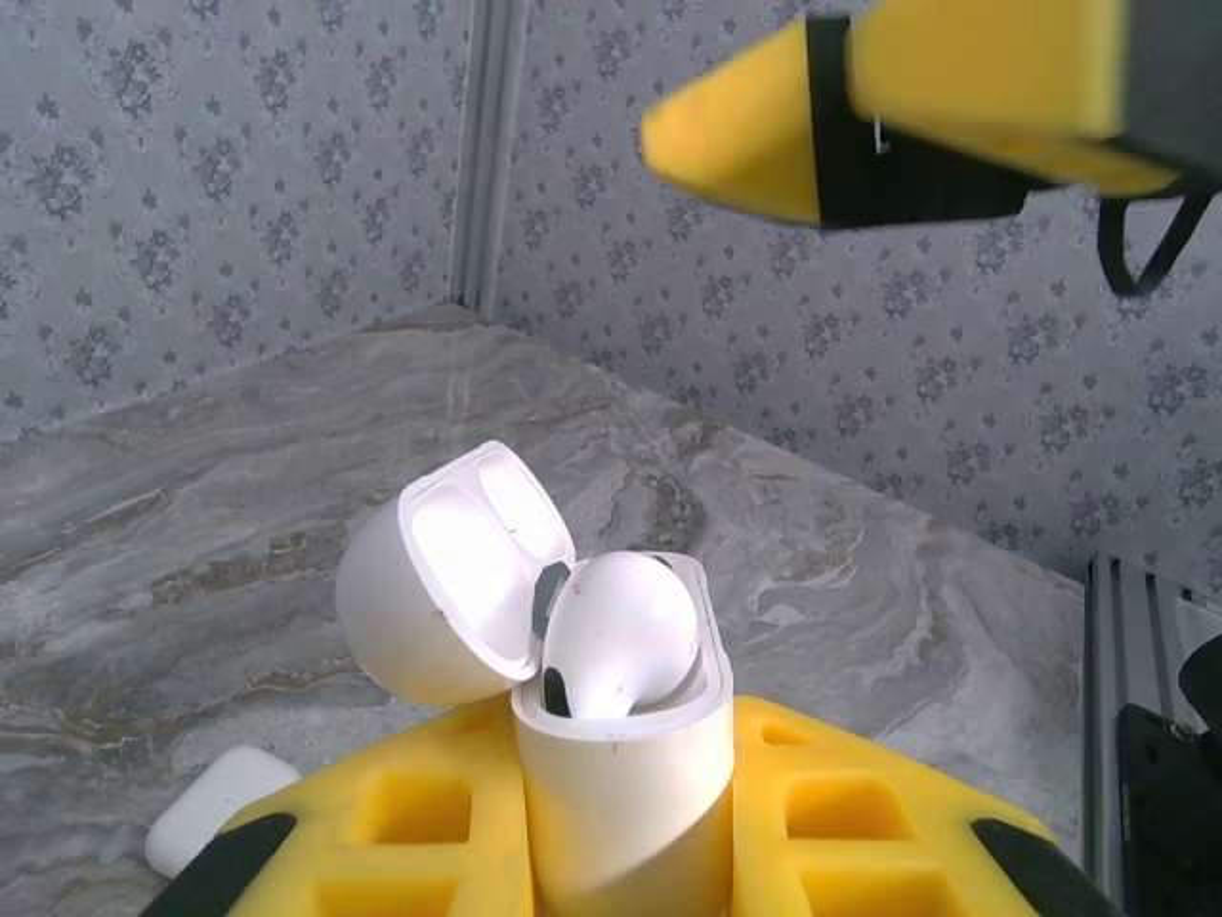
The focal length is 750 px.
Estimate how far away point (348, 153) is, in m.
0.697
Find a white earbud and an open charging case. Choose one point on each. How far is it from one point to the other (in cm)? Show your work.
White earbud: pixel (615, 640), depth ≈ 6.9 cm
Open charging case: pixel (621, 763), depth ≈ 6.1 cm
Offset across the image ≈ 0.8 cm
Depth offset = 6.9 - 6.1 = 0.8 cm
Distance = sqrt(offset across the image^2 + depth offset^2) = sqrt(0.8^2 + 0.8^2) = 1.1 cm
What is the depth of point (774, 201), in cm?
22.8
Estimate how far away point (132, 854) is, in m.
0.313
